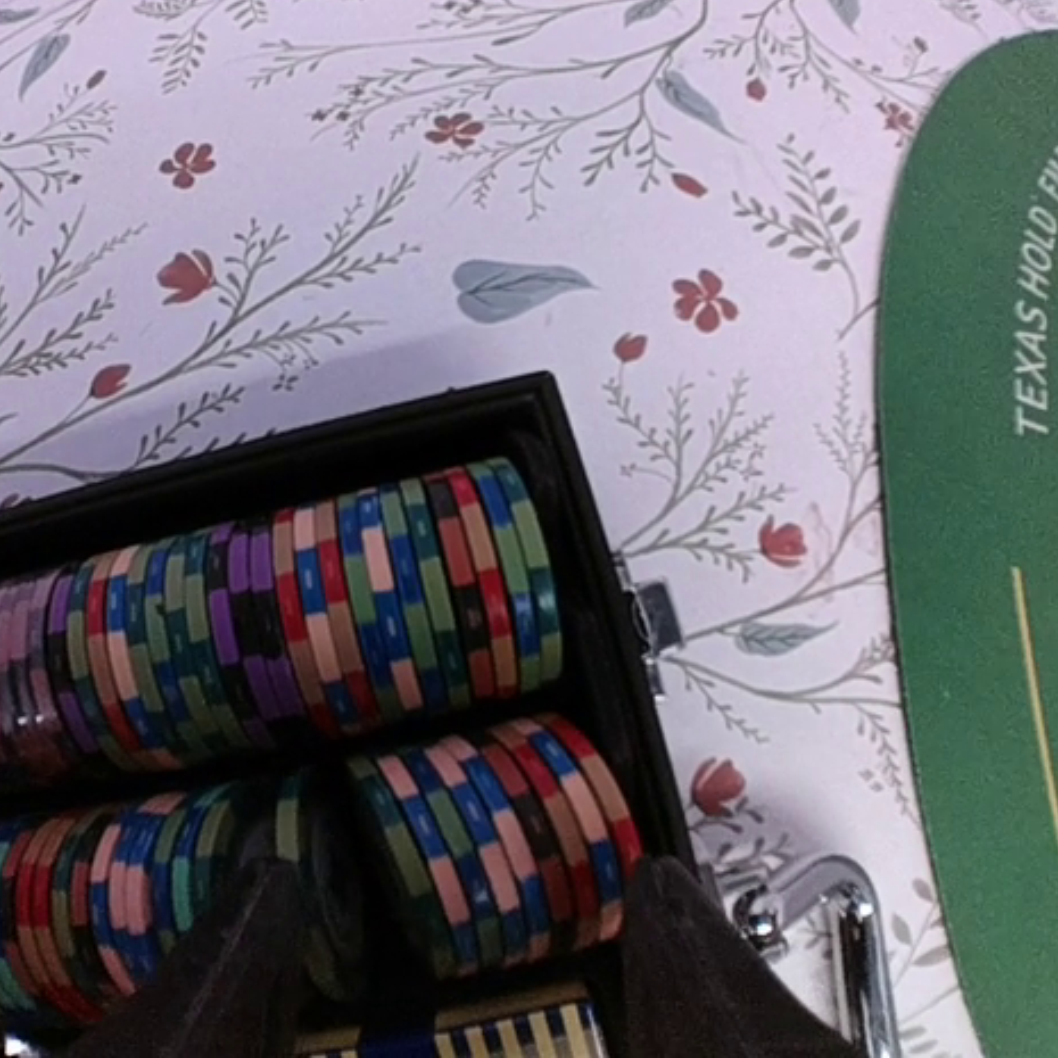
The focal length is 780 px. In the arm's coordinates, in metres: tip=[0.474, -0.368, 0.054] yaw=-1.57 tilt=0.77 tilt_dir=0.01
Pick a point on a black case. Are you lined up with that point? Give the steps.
Black case: at (515, 419)
Where the gripper would land if lowered straight down: (463, 889)
Error right in the image ≈ 0.009 m
Error up in the image ≈ 0.075 m
Image right, in the arm's axes = (cos(yaw), sin(yaw)) = (cos(-1.57), sin(-1.57)) = (0.001, -1.000)
Image up, in the arm's axes = (-sin(yaw), cos(yaw)) = (1.000, 0.001)
Move = error right × image right + error up × image up = 0.009 × (0.001, -1.000) + 0.075 × (1.000, 0.001) = (0.075, -0.009) m
Goal = tip + move = (0.474, -0.368) + (0.075, -0.009) = (0.549, -0.377) m
Distance to move = √(0.075² + (-0.009)²) = 0.076 m
Lined up (within 0.02 m)? 0.076 ≥ 0.02, so no
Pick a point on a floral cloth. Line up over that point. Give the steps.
Floral cloth: at (164, 215)
Where the gripper would land if lowered straight down: (463, 889)
Error right in the image ≈ -0.079 m
Error up in the image ≈ 0.153 m
Image right, in the arm's axes = (cos(yaw), sin(yaw)) = (cos(-1.57), sin(-1.57)) = (0.001, -1.000)
Image up, in the arm's axes = (-sin(yaw), cos(yaw)) = (1.000, 0.001)
Move = error right × image right + error up × image up = -0.079 × (0.001, -1.000) + 0.153 × (1.000, 0.001) = (0.153, 0.079) m
Goal = tip + move = (0.474, -0.368) + (0.153, 0.079) = (0.627, -0.289) m
Distance to move = √(0.153² + 0.079²) = 0.172 m
Lined up already (within 0.02 m)? 0.172 ≥ 0.02, so no
